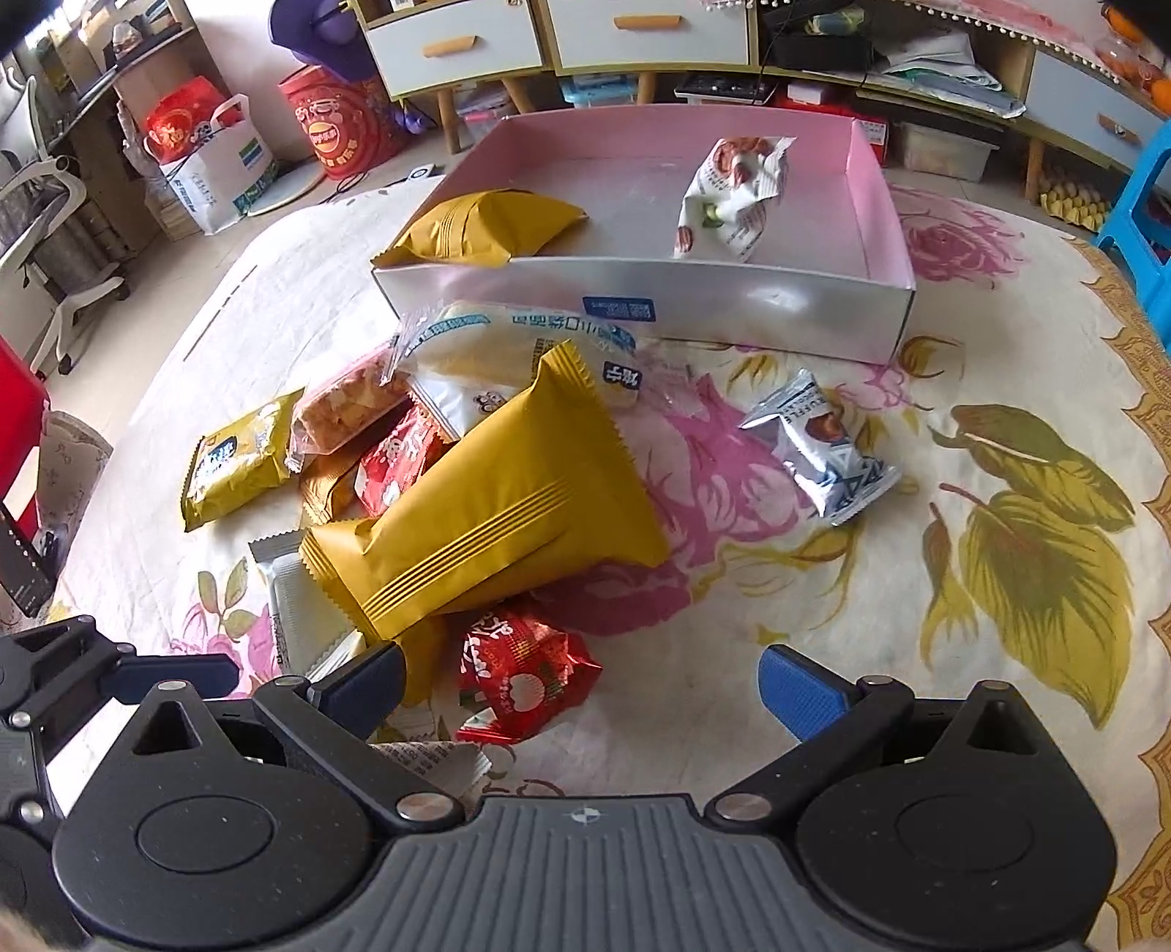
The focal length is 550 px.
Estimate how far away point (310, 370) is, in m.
0.288
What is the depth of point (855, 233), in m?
0.260
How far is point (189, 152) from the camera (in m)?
0.944
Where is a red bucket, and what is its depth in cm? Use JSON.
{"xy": [343, 120], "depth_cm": 99.0}
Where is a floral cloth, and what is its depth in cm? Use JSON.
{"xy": [1022, 404], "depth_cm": 19.6}
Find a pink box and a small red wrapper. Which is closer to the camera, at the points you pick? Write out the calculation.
Pink box: pixel (827, 282), depth ≈ 18.5 cm
Small red wrapper: pixel (530, 669), depth ≈ 14.5 cm
Compare the depths: 14.5 < 18.5
Closer: small red wrapper
